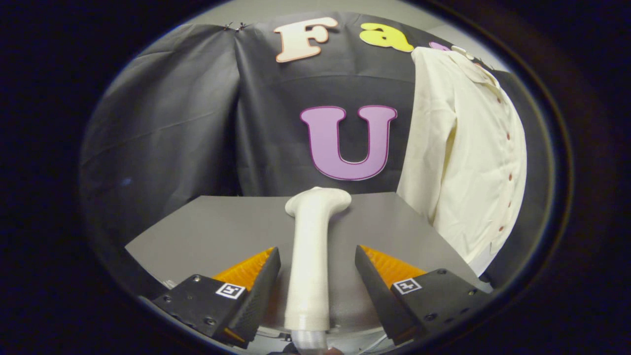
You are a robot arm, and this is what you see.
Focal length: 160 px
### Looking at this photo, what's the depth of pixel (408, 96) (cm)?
about 41.9 centimeters

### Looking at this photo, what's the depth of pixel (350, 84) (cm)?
about 43.6 centimeters

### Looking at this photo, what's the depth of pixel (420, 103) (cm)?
about 19.1 centimeters

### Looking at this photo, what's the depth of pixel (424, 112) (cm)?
about 18.6 centimeters

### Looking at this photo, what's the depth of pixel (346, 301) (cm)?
about 10.3 centimeters

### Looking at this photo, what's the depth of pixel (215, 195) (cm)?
about 41.1 centimeters

